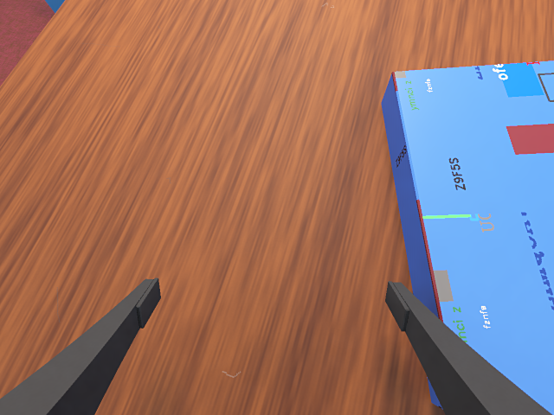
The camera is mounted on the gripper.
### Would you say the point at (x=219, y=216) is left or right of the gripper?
Left, that's it.

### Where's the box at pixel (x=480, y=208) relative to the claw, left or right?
Right, judging by the image.

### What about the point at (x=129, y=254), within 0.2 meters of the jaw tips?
Yep

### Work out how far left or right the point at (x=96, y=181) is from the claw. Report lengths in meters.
It comes to 0.109 meters to the left.

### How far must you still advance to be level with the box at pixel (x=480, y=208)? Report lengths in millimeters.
It's 17 millimeters.

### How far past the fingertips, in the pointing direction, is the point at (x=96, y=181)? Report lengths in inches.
Around 2.8 inches to go.

